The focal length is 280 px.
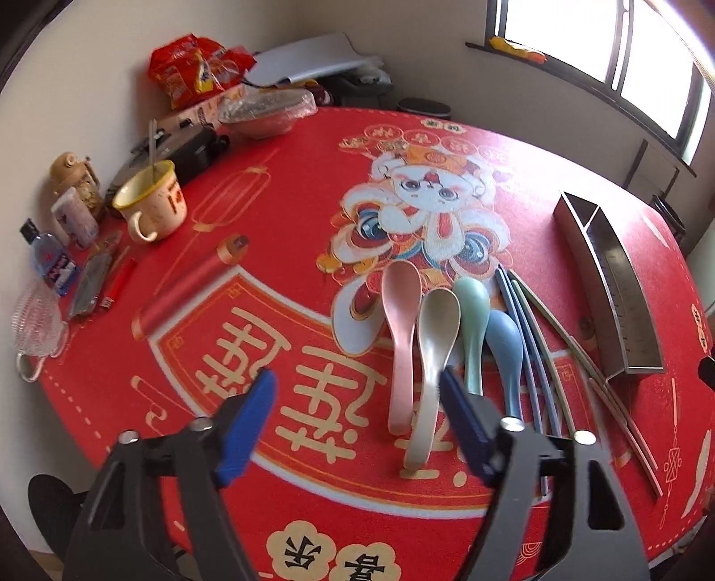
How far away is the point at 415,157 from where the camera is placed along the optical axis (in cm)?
39.8

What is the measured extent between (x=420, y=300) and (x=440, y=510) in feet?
0.567

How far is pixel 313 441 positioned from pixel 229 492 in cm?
8.4

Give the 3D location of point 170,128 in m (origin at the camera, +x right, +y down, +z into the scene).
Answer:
(-0.413, -0.378, 0.422)

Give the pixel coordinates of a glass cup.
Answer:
[35, 317]

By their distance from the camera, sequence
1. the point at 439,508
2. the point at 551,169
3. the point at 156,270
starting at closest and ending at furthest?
1. the point at 439,508
2. the point at 156,270
3. the point at 551,169

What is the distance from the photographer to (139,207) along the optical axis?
246mm

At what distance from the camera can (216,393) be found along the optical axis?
20.3 cm

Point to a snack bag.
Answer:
(197,67)

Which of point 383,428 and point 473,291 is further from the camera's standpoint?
point 473,291

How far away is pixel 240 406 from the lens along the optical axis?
0.274 ft

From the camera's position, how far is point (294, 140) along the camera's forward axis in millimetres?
451

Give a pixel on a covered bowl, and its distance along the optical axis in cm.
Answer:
(264, 112), 40.0 cm

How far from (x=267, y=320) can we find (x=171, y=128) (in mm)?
542

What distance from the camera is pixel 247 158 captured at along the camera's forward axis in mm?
422

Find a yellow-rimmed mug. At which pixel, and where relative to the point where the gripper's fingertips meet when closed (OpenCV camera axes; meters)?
(152,205), offset (-0.251, -0.148, 0.128)

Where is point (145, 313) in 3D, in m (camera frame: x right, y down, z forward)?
(-0.240, 0.018, 0.248)

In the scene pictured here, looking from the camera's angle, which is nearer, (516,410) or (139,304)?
(516,410)

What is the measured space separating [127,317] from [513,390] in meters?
0.408

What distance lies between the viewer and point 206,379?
0.210 m

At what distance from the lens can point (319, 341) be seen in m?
0.229
